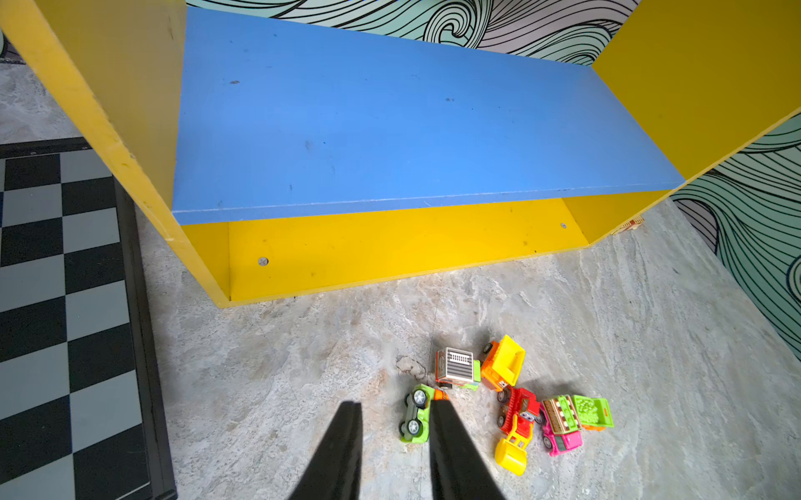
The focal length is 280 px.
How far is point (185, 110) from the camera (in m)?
0.19
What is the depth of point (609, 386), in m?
0.34
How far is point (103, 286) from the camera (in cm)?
22.1
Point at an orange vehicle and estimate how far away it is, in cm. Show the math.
Location: (502, 367)
Edges: (485, 380), (518, 345)
Size in the image = √((518 − 485)² + (380 − 345)²) = 48 px
True size ≈ 5.0 cm
Distance from the camera = focal length × true size / size in the image = 280 × 5.0 / 48 = 29.2 cm
